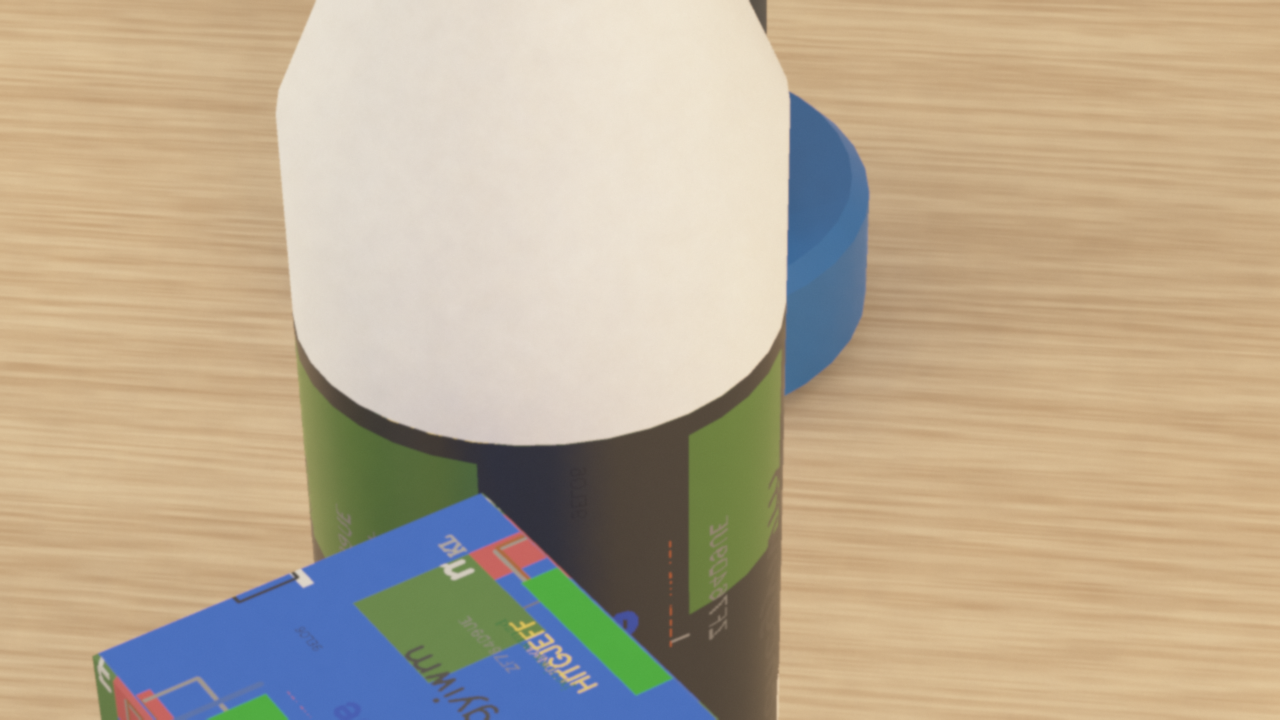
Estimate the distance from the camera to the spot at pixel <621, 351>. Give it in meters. 0.478
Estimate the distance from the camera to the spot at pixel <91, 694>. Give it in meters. 0.667
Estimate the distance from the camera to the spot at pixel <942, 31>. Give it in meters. 0.875
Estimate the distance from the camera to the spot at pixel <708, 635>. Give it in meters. 0.519
